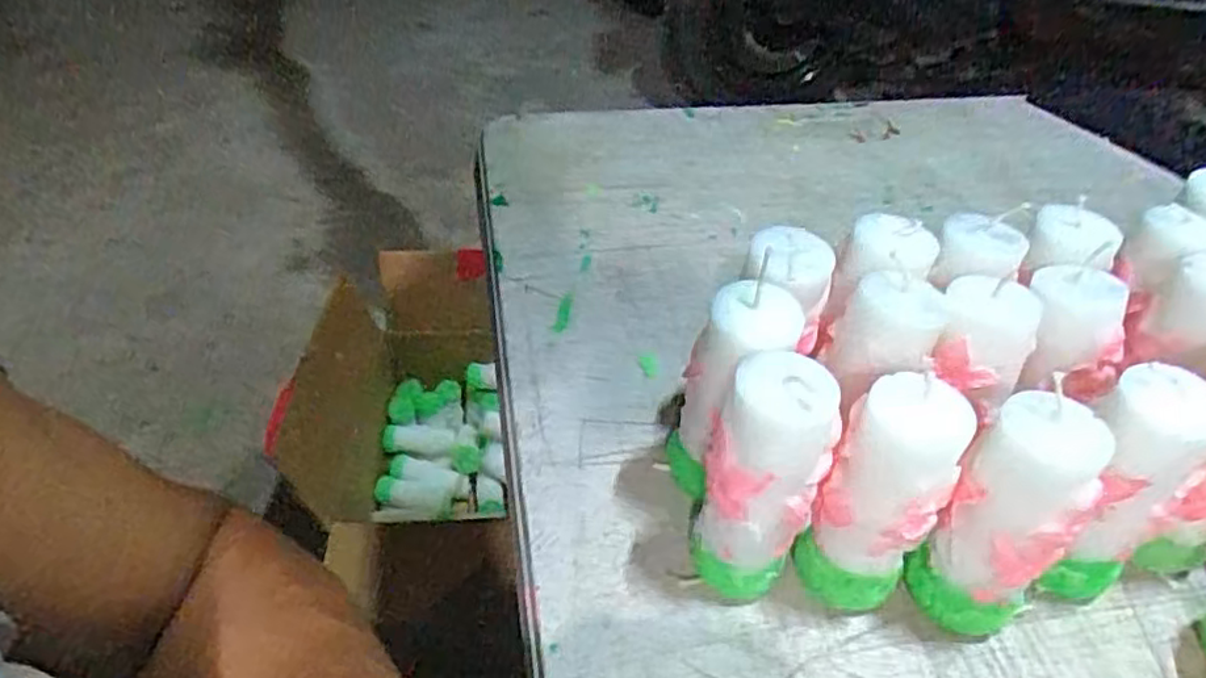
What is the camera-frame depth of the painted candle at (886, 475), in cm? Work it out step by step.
Edges: (931, 373), (833, 609)
Real span across the line of sight ~ 9.8 cm
Apparent span = sqrt((931 - 833)**2 + (609 - 373)**2) = 256 px
Focal length ~ 790 px
Distance = focal length * real span / apparent span = 790 * 9.8 / 256 = 30.2 cm
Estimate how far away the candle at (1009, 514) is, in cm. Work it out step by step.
Edges: (1081, 402), (941, 626)
Real span across the line of sight ~ 10.1 cm
Apparent span = sqrt((1081 - 941)**2 + (626 - 402)**2) = 264 px
Distance = focal length * real span / apparent span = 790 * 10.1 / 264 = 30.2 cm
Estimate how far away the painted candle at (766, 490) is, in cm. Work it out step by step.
Edges: (803, 355), (722, 596)
Real span across the line of sight ~ 9.9 cm
Apparent span = sqrt((803 - 722)**2 + (596 - 355)**2) = 254 px
Distance = focal length * real span / apparent span = 790 * 9.9 / 254 = 30.8 cm
